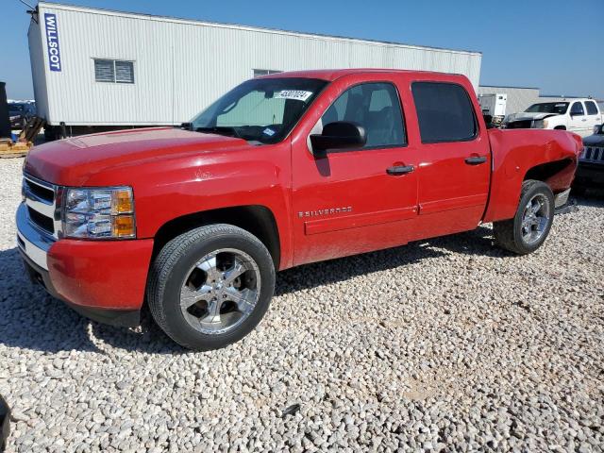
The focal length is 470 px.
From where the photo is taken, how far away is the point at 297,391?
2.78m

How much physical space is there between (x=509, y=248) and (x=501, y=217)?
1.97 ft

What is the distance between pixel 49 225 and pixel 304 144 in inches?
68.3

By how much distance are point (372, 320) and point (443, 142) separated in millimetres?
1691

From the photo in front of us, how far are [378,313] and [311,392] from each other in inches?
47.3

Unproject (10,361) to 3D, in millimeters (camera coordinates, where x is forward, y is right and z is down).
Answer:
(3020, -1874, 872)

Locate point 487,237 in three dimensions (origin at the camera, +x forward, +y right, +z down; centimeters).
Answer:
(608, 240, 14)

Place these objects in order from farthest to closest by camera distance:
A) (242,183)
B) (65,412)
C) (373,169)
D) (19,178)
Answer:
(19,178) > (373,169) > (242,183) > (65,412)

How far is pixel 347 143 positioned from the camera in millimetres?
3246

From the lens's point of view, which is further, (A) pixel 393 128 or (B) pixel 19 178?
(B) pixel 19 178

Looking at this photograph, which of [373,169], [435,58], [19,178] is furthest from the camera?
[435,58]

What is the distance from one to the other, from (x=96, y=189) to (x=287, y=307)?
1.83 m

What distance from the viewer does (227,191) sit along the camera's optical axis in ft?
9.77

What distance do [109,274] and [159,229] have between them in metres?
0.50

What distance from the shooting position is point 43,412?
100 inches

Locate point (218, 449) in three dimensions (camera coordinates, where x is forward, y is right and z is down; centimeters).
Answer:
(232, -41, 110)

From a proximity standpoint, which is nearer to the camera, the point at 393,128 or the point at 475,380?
the point at 475,380

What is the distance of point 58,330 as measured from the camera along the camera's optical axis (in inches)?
134

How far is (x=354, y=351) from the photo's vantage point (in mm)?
3213

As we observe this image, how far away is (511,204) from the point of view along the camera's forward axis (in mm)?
4840

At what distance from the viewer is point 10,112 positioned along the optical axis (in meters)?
23.9

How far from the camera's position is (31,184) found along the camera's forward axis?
3.20 meters

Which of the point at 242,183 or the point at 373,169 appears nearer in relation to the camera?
the point at 242,183
